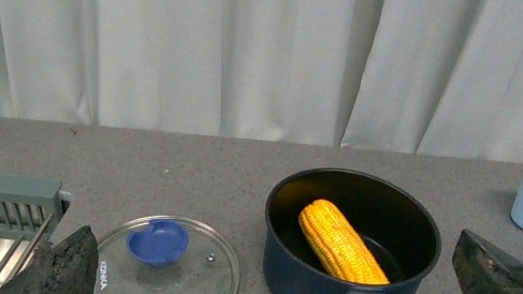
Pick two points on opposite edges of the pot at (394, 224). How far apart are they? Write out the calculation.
Real size ~ 13.2 cm
Edges: (273, 293), (415, 291)
Size in the image = sqrt((415 - 273)**2 + (293 - 291)**2) = 142 px
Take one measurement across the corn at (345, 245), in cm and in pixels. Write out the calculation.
Real size ~ 4.7 cm
Edges: (321, 262), (359, 236)
Size in the image = sqrt((359 - 321)**2 + (262 - 236)**2) = 46 px
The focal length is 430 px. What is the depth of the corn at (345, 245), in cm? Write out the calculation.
Depth = focal length * real size / size in the image = 430 * 4.7 / 46 = 43.9 cm
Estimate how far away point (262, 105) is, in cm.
68.7
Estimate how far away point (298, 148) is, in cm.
70.0
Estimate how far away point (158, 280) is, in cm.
45.4
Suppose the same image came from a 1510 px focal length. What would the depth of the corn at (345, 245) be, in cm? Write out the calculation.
Depth = focal length * real size / size in the image = 1510 * 4.7 / 46 = 154.3 cm
